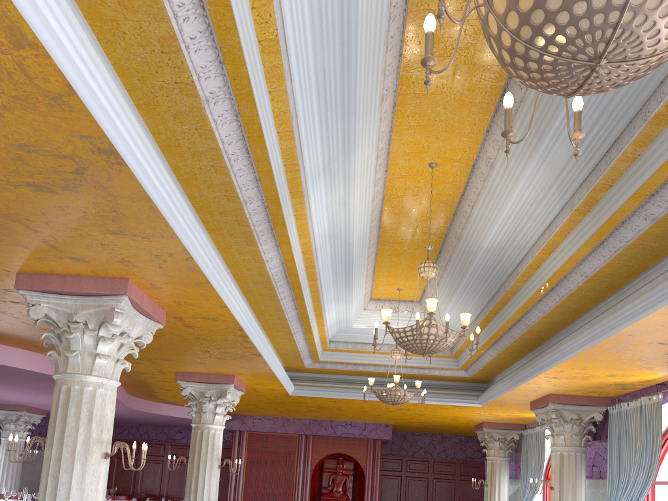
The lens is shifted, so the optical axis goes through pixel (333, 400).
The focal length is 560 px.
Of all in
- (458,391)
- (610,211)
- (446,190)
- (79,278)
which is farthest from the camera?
(458,391)

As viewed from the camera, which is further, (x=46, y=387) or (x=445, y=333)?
(x=46, y=387)

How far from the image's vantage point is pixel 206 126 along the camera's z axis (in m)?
3.67

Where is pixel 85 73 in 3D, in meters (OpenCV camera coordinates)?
(-1.12, -1.48, 2.52)

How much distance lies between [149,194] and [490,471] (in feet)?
41.3

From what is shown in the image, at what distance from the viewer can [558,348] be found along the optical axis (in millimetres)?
7151

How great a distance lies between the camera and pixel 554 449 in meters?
9.92

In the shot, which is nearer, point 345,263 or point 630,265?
point 630,265

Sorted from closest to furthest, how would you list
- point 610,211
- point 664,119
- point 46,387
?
point 664,119, point 610,211, point 46,387

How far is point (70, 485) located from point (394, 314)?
6.95m

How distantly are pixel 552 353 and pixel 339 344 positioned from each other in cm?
471

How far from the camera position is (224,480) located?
729 inches

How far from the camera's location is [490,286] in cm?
778

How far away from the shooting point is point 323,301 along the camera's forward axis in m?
8.62

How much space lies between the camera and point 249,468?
54.7 feet

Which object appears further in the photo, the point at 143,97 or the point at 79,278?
the point at 79,278

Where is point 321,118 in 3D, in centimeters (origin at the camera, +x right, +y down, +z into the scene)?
(-10, -227, 449)

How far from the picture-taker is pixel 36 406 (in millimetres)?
14677

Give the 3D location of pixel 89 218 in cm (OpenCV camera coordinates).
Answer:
(-170, -127, 387)

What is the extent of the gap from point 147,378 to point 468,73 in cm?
804

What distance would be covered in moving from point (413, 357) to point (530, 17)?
961 centimetres

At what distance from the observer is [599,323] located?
5974 mm

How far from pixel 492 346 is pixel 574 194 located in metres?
4.27
